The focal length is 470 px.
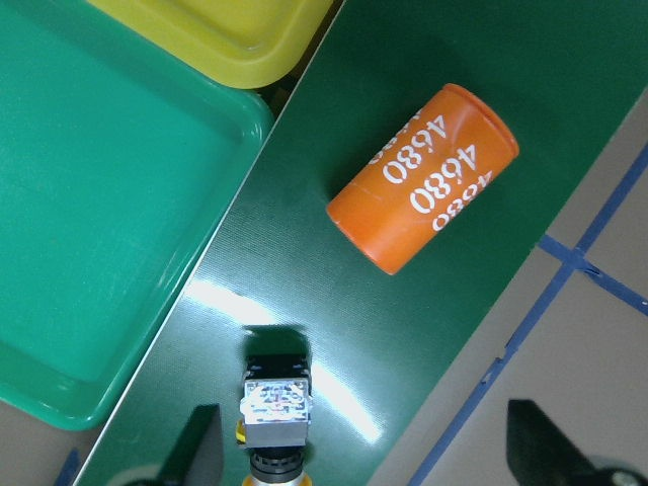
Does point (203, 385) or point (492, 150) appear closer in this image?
point (492, 150)

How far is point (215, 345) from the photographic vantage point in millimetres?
255

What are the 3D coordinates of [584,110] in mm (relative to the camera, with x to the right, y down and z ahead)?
(130, -67, 236)

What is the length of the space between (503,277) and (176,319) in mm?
176

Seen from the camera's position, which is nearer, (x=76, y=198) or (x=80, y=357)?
(x=76, y=198)

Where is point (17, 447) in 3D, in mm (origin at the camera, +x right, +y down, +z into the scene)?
(-223, 148, 338)

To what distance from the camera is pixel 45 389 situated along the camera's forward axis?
0.315 meters

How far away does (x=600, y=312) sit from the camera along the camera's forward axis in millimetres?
346

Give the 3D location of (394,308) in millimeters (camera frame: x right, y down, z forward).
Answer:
(37, 35, 256)

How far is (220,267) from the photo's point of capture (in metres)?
0.245

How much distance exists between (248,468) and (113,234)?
0.550ft

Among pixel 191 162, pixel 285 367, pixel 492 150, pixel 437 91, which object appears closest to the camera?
pixel 492 150

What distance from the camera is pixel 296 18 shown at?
25.5 cm

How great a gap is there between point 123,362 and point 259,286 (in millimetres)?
140

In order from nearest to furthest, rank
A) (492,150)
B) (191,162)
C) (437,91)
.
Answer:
(492,150), (437,91), (191,162)

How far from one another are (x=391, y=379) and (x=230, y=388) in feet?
0.295

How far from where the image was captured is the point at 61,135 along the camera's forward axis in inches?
11.33

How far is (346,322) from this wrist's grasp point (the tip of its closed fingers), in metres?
0.097

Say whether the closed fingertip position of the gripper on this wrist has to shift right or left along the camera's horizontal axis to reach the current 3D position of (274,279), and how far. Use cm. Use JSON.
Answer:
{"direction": "left", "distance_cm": 3.9}

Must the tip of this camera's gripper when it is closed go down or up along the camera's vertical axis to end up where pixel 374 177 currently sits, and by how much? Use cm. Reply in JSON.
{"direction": "up", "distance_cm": 8.7}

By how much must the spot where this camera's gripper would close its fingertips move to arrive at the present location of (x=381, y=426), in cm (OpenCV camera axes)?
(2.0, 4.8, 11.2)

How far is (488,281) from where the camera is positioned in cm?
25.5

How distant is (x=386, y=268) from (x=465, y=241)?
59 mm

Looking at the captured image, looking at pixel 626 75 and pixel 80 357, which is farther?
pixel 80 357

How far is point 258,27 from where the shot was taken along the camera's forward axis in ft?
0.918

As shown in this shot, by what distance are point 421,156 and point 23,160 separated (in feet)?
0.802

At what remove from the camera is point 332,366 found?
0.262 m
